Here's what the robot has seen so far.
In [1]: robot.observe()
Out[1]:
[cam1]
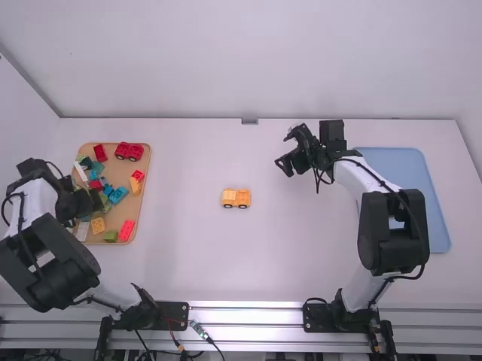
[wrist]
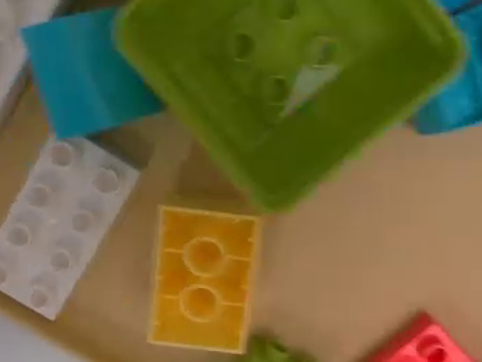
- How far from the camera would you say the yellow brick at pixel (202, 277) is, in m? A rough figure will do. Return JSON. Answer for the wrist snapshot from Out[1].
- {"value_m": 0.17}
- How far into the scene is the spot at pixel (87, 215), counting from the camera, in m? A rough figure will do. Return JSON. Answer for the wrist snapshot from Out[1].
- {"value_m": 0.18}
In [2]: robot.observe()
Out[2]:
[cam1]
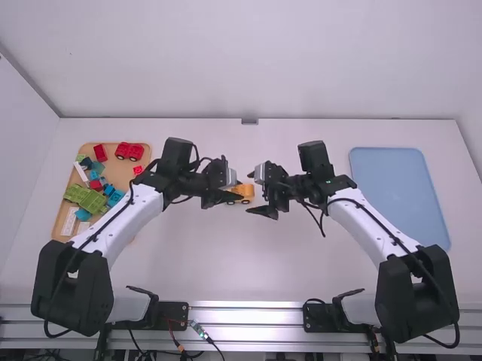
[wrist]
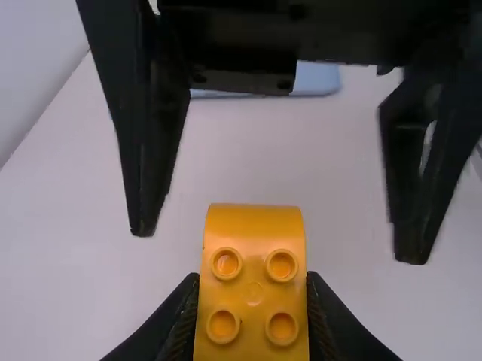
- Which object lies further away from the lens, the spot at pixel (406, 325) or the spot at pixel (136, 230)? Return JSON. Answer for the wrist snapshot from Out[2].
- {"value": "spot at pixel (406, 325)"}
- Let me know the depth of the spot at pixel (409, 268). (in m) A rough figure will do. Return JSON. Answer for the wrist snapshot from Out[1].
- {"value_m": 0.19}
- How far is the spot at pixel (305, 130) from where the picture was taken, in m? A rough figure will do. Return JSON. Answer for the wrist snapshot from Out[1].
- {"value_m": 0.15}
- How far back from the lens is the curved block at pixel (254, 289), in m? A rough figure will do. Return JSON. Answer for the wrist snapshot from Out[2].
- {"value_m": 0.08}
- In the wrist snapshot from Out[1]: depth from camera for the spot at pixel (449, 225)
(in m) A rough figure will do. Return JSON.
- {"value_m": 0.19}
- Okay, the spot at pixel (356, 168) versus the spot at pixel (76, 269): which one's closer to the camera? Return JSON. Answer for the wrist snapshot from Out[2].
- {"value": "spot at pixel (76, 269)"}
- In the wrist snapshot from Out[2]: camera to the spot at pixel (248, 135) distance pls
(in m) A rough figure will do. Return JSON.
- {"value_m": 0.44}
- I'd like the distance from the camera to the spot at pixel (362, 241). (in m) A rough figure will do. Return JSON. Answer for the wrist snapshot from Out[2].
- {"value_m": 0.32}
